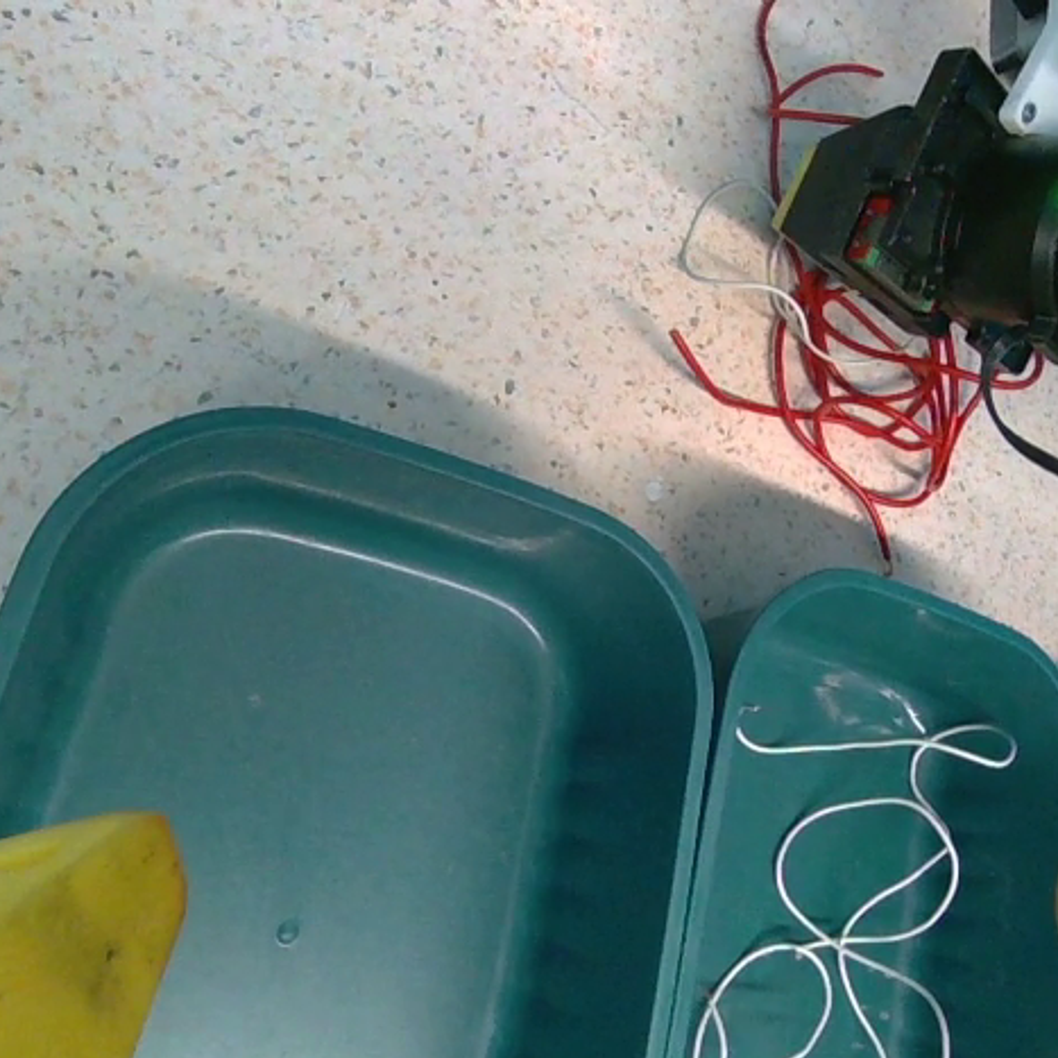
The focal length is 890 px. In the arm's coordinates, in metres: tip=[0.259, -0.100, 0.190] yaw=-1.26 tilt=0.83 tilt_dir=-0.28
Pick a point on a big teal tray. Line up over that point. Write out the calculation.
Big teal tray: pixel (336, 433)
Going straight down, the gripper lands at: (288, 768)
Error right in the image ≈ -0.007 m, after correcting for the viewing angle (in raw pixels, the point is right of the landing spot)
Error up in the image ≈ 0.077 m
Image right, in the arm's axes = (cos(yaw), sin(yaw)) = (cos(-1.26), sin(-1.26)) = (0.306, -0.952)
Image up, in the arm's axes = (-sin(yaw), cos(yaw)) = (0.952, 0.306)
Move = error right × image right + error up × image up = -0.007 × (0.306, -0.952) + 0.077 × (0.952, 0.306) = (0.071, 0.030) m
New position = tip + move = (0.259, -0.100) + (0.071, 0.030) = (0.330, -0.070) m
Distance to move = √(0.071² + 0.030²) = 0.077 m
Already lined up (within 0.02 m)? 0.077 ≥ 0.02, so no
